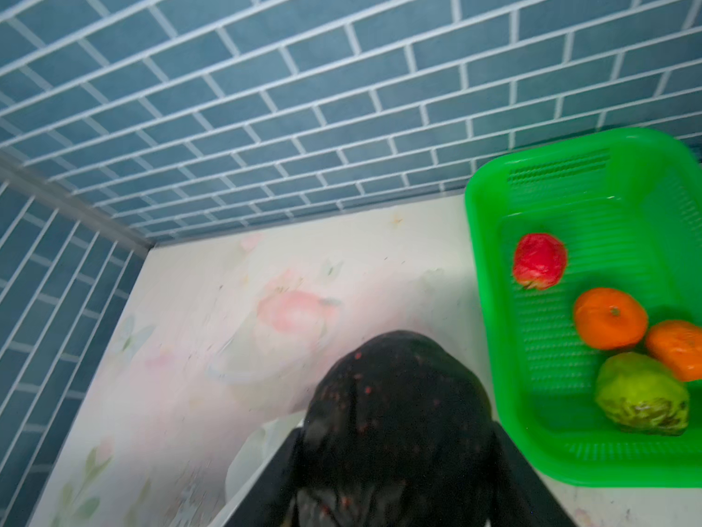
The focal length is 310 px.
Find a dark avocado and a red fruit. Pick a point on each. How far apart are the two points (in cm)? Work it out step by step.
Dark avocado: at (396, 384), depth ≈ 7.9 cm
Red fruit: at (540, 261), depth ≈ 40.7 cm
Offset in the image plane ≈ 19.5 cm
Depth offset = 40.7 - 7.9 = 32.8 cm
Straight-line distance = sqrt(offset in the image plane^2 + depth offset^2) = sqrt(19.5^2 + 32.8^2) = 38.2 cm
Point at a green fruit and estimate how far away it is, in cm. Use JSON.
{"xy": [641, 393], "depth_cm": 30.8}
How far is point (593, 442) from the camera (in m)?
0.348
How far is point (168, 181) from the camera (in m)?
0.633
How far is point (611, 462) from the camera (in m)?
0.289
